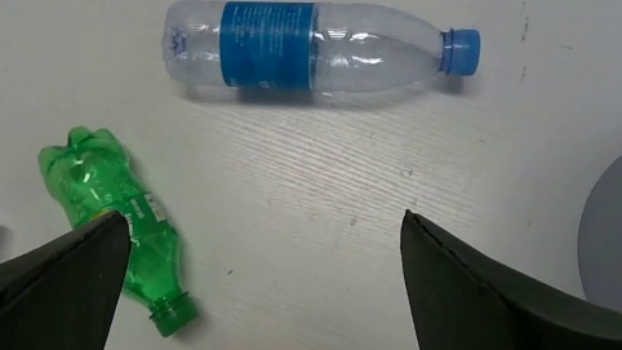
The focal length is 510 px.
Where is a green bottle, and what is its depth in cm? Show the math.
Position in the image: (88, 176)
Opposite edges: (68, 142), (189, 321)
Apparent size = √((189 - 68)² + (321 - 142)²) = 216 px
True size ≈ 15.6 cm
Distance from the camera = focal length · true size / apparent size = 510 · 15.6 / 216 = 36.8 cm
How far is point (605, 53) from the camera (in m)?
0.376
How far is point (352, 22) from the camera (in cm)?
33.6
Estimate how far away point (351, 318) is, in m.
0.362
